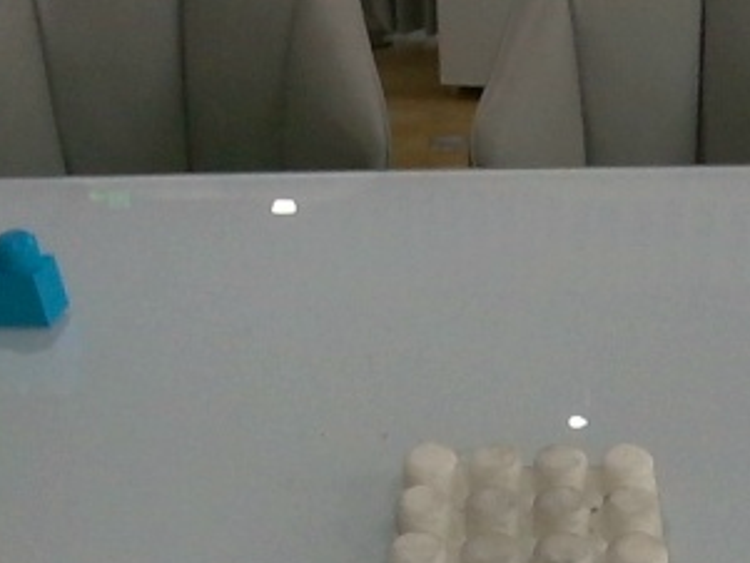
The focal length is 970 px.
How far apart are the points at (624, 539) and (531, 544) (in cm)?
4.1
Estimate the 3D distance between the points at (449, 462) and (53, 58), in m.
0.762
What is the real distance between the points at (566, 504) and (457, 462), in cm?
6.2
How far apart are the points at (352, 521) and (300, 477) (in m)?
0.043
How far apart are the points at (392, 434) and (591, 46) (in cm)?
58.4
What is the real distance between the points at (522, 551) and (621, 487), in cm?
6.4
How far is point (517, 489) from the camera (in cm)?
46.3
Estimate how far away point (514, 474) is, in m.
0.470
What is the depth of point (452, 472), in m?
0.471
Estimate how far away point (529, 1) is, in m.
0.978
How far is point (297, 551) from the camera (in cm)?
46.8
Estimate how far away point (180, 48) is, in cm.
101.5
